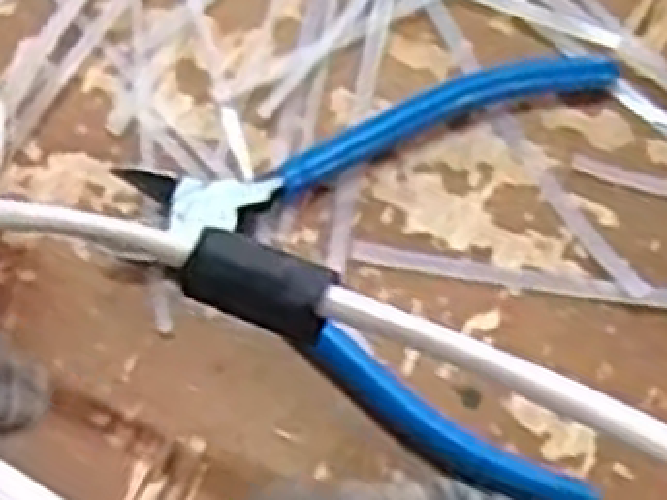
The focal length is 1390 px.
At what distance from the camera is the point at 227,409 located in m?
0.374

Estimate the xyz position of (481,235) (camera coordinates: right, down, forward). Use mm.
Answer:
(42, -4, 397)

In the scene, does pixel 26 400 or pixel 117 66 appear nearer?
pixel 26 400

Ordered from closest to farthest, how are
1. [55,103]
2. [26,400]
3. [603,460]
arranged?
[26,400] < [603,460] < [55,103]

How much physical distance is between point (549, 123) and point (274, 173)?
8.4 centimetres

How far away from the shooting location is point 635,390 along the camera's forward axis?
0.380 metres

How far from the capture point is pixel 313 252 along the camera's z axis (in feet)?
1.287

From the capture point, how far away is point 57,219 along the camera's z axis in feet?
1.101

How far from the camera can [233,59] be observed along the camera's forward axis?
16.41 inches

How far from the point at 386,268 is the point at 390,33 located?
0.076 meters

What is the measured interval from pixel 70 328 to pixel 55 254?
23 millimetres

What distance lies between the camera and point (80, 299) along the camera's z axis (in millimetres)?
386

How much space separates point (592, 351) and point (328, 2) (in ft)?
0.432

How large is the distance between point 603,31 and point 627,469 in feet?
0.441

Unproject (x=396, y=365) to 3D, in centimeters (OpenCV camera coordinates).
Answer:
(1.7, 3.2, 38.2)

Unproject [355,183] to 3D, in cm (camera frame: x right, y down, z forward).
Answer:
(0.6, -1.9, 40.1)

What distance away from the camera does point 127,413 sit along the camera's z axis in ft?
1.229

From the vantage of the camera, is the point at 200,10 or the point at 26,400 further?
the point at 200,10

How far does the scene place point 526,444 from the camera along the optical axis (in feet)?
1.228

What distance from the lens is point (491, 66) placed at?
16.47 inches

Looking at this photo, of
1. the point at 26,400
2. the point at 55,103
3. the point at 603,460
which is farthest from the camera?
the point at 55,103

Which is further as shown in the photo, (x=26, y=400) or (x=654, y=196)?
(x=654, y=196)

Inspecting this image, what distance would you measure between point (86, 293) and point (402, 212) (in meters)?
0.092
